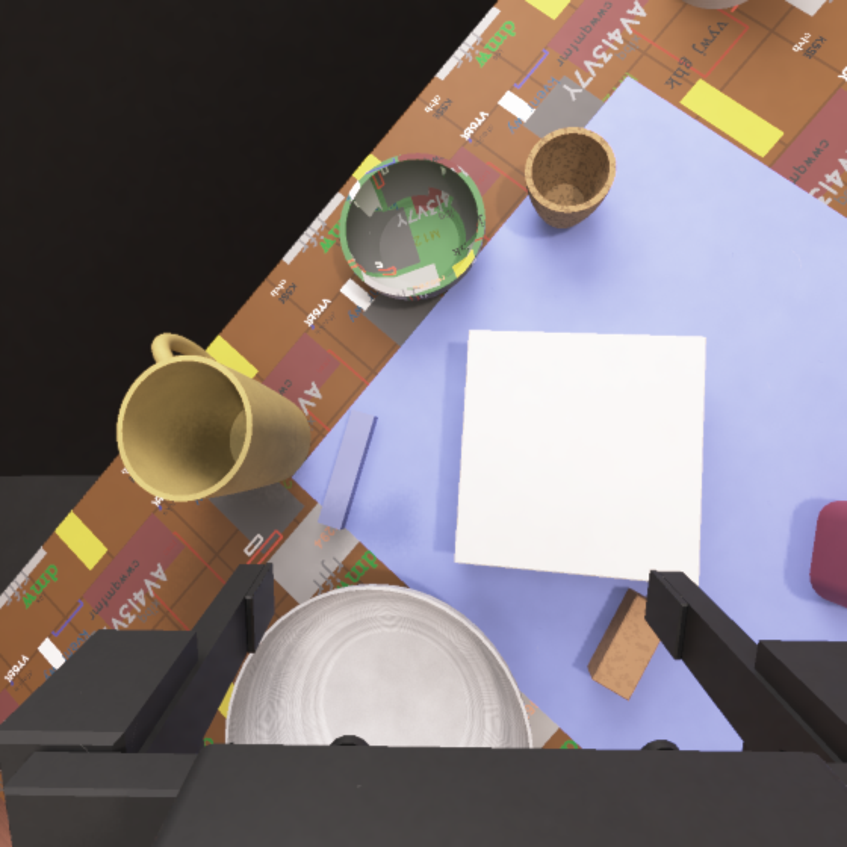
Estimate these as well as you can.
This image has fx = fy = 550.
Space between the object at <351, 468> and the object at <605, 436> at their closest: 6.3cm
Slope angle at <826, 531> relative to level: 90°
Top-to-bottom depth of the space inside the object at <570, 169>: 4.2cm
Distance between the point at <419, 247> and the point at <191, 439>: 20.1cm
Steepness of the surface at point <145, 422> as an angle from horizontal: 88°
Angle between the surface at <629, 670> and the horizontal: 0°
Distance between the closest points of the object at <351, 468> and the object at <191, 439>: 2.3cm
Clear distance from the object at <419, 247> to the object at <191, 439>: 9.1cm
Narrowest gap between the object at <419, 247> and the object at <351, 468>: 7.9cm
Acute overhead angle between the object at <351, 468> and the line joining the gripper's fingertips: 74°
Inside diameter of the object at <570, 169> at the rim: 4.6cm
